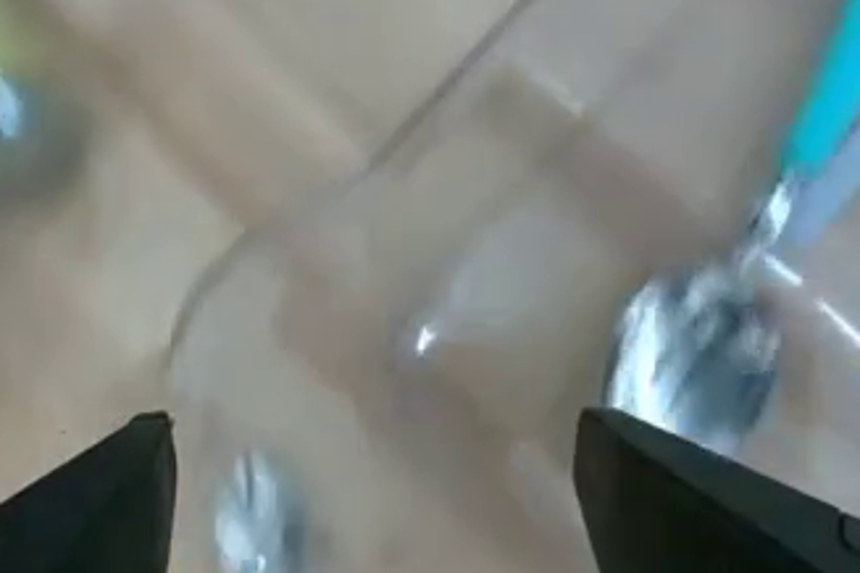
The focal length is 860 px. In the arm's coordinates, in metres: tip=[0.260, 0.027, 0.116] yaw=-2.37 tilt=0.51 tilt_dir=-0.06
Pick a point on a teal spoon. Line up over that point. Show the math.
Teal spoon: pixel (740, 295)
Spot straight below the gripper: (522, 386)
Offset right in the image ≈ 0.052 m
Offset up in the image ≈ 0.023 m
Image right, in the arm's axes = (cos(yaw), sin(yaw)) = (cos(-2.37), sin(-2.37)) = (-0.717, -0.697)
Image up, in the arm's axes = (-sin(yaw), cos(yaw)) = (0.697, -0.717)
Move = offset right × image right + offset up × image up = 0.052 × (-0.717, -0.697) + 0.023 × (0.697, -0.717) = (-0.021, -0.053) m
Target = tip + move = (0.260, 0.027) + (-0.021, -0.053) = (0.239, -0.026) m
Distance to move = √((-0.021)² + (-0.053)²) = 0.057 m
Lined up already (within 0.02 m)? 0.057 ≥ 0.02, so no
